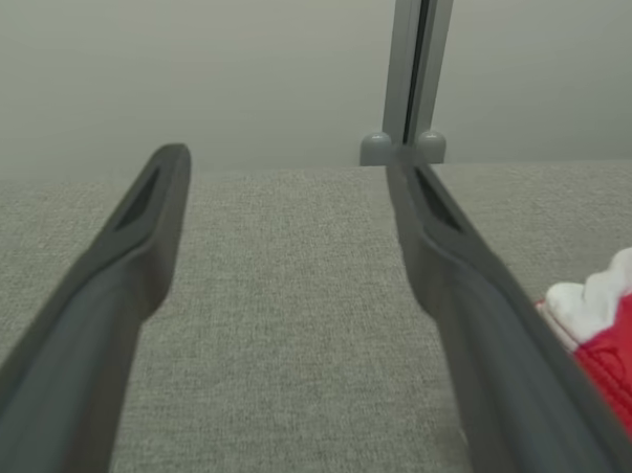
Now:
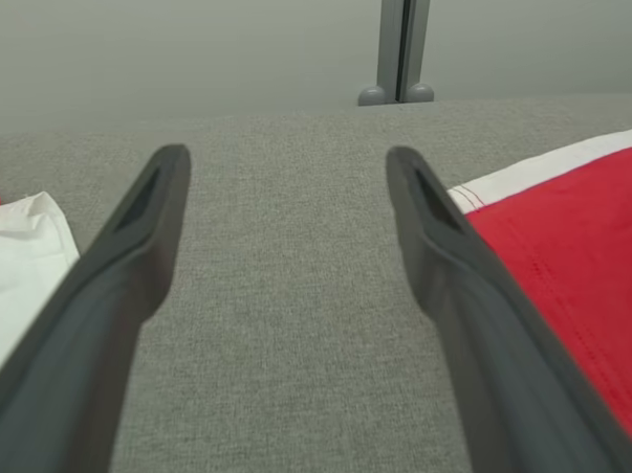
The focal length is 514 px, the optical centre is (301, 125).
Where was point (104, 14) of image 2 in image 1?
[71, 39]
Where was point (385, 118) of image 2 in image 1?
hidden
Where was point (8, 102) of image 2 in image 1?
out of view
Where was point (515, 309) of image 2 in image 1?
on the gripper
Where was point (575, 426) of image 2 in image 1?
on the gripper
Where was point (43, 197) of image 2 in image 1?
out of view
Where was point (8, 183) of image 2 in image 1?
out of view
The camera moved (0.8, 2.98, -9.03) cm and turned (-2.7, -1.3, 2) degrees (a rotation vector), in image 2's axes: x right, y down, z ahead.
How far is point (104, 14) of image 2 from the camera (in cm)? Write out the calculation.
In image 1: (71, 39)
Lens distortion: small
With the camera's turn undone = (71, 39) rotated by (2.7, 1.3, -2) degrees = (80, 23)
Shift in x = 80 − 104 = -24 px
Pixels from centre = 80 − 301 = -221 px
Depth = (focal length × move right − pixels from centre × move ahead) / shift = (514 × 0.8 − (-221) × (-9.03)) / (-24) = (411.2 − 1995.63) / (-24) = -1584.43 / (-24) = 66.0 cm
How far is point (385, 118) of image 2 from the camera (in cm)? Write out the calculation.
In image 1: hidden, so can't triangulate
Estimated depth ≈ 43.0 cm
